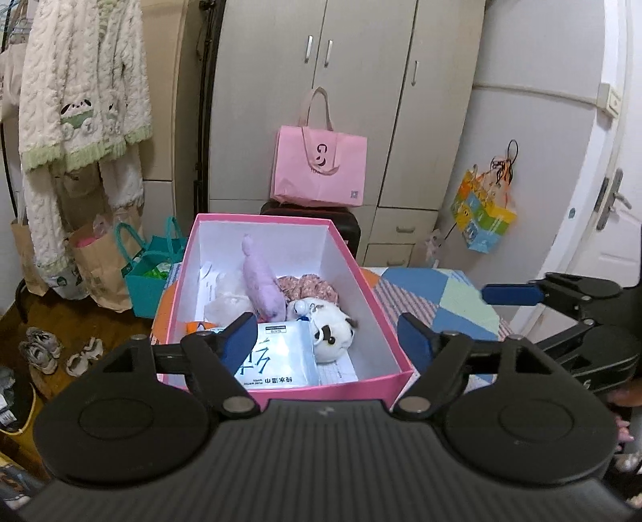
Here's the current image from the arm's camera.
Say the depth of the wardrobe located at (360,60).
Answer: 0.940 m.
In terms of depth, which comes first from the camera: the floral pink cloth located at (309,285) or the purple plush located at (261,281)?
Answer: The purple plush.
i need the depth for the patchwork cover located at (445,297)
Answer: 0.524 m.
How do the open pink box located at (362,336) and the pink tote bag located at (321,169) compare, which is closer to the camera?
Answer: The open pink box.
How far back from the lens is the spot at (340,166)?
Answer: 1.019 m.
